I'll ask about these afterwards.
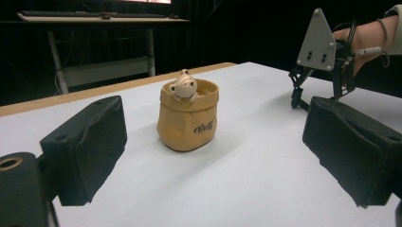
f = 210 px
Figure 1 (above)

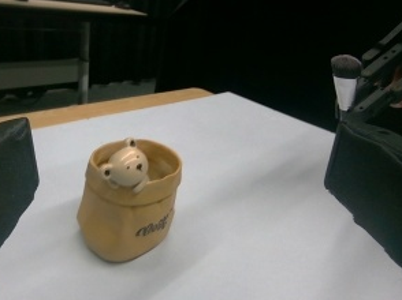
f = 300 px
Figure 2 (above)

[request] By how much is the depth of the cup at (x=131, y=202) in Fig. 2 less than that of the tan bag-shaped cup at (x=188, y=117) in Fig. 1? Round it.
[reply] 3cm
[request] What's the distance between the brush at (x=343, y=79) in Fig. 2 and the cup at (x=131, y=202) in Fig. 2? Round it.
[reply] About 20cm
